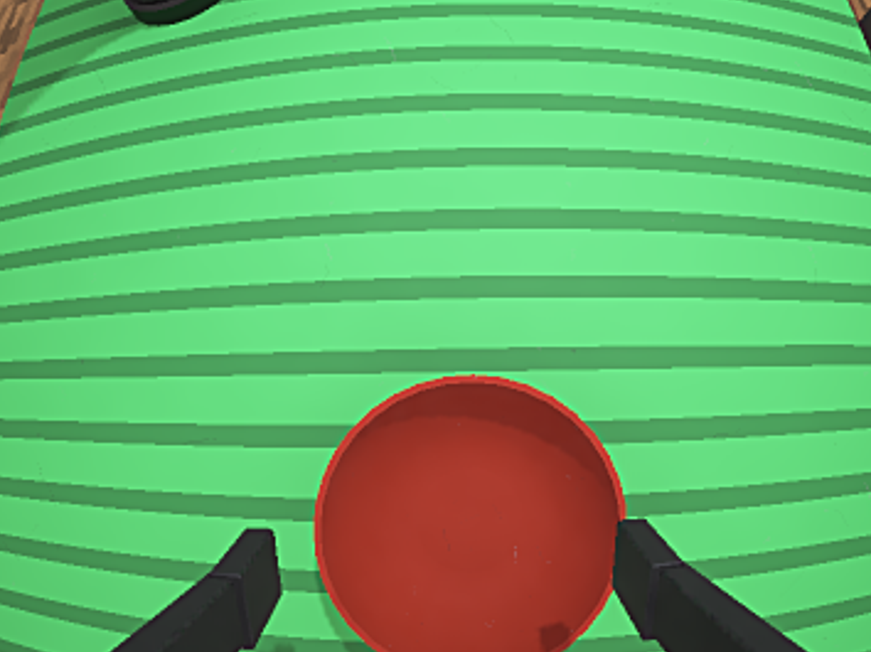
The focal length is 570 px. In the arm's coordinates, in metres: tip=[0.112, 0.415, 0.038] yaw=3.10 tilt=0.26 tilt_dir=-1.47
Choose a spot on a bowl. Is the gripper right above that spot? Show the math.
Bowl: pixel (468, 527)
Where the gripper would land: (454, 512)
Error right in the image ≈ 0.006 m
Error up in the image ≈ -0.008 m
Image right, in the arm's axes = (cos(yaw), sin(yaw)) = (cos(3.10), sin(3.10)) = (-0.999, 0.042)
Image up, in the arm's axes = (-sin(yaw), cos(yaw)) = (-0.042, -0.999)
Move = error right × image right + error up × image up = 0.006 × (-0.999, 0.042) + (-0.008) × (-0.042, -0.999) = (-0.006, 0.008) m
New position = tip + move = (0.112, 0.415) + (-0.006, 0.008) = (0.106, 0.423) m
Distance to move = √((-0.006)² + 0.008²) = 0.010 m
Lined up (within 0.02 m)? 0.010 < 0.02, so yes
